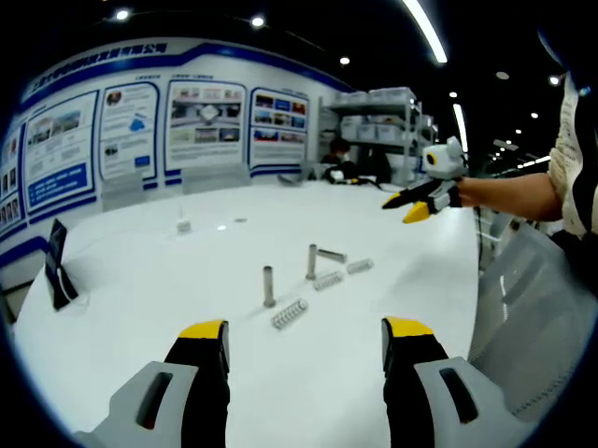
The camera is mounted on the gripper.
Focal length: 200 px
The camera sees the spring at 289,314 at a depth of 23.0 centimetres.
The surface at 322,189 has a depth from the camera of 111.3 centimetres.
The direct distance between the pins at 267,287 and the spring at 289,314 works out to 4.4 centimetres.
